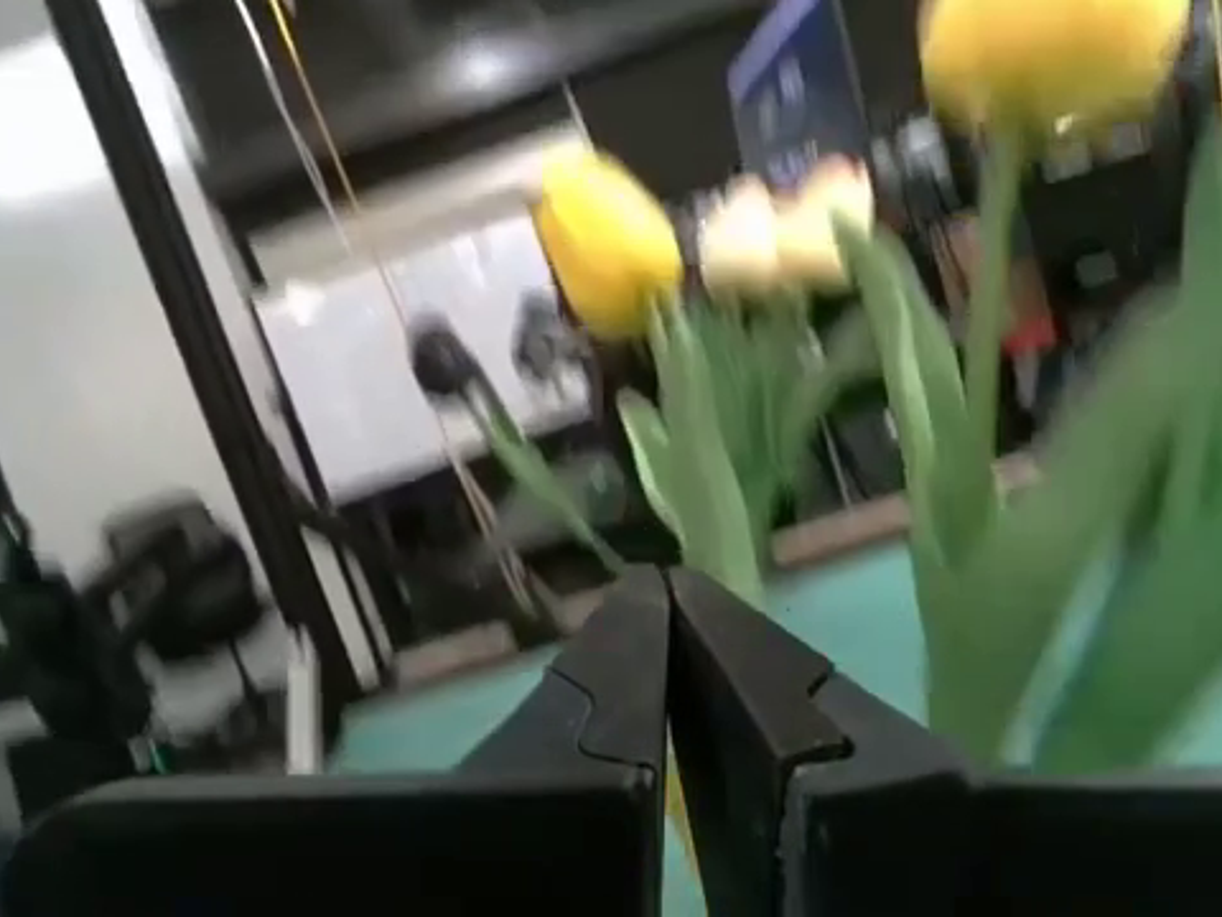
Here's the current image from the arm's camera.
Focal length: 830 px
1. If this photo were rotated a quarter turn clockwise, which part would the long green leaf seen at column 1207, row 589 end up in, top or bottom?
bottom
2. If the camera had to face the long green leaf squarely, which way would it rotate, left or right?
right
